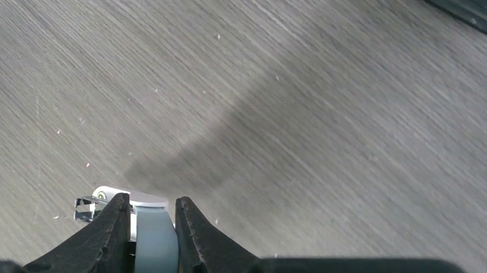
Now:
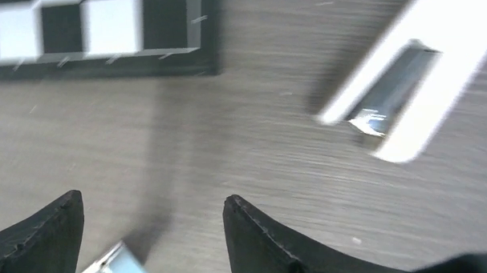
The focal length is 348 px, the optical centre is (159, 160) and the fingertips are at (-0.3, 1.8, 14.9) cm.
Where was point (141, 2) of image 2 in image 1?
out of view
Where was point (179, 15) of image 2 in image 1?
out of view
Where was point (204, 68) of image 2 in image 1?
[483, 18]
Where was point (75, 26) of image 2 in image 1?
out of view
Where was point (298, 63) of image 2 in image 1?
out of view
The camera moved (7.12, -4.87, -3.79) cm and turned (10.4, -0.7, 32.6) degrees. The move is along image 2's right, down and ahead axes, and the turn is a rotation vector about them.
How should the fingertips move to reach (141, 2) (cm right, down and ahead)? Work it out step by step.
Same point in image 1: out of view, so can't triangulate
Estimated depth ≈ 21.4 cm
Right of the camera = (x − centre x) × depth / focal length = (141 − 159) × 21.4 / 348 = -1.1 cm
Down from the camera = (y − centre y) × depth / focal length = (2 − 160) × 21.4 / 348 = -9.7 cm
From the fingertips = (right, down, depth) − fingertips = (-1.1, -9.7, 21.4) − (-0.3, 1.8, 14.9) = (-0.8, -11.5, 6.5) cm
Between the fingers? no
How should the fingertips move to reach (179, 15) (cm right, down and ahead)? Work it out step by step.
Same point in image 1: out of view, so can't triangulate
Estimated depth ≈ 21.0 cm
Right of the camera = (x − centre x) × depth / focal length = (179 − 159) × 21.0 / 348 = 1.2 cm
Down from the camera = (y − centre y) × depth / focal length = (15 − 160) × 21.0 / 348 = -8.8 cm
From the fingertips = (right, down, depth) − fingertips = (1.2, -8.8, 21.0) − (-0.3, 1.8, 14.9) = (1.5, -10.6, 6.1) cm
Between the fingers? no
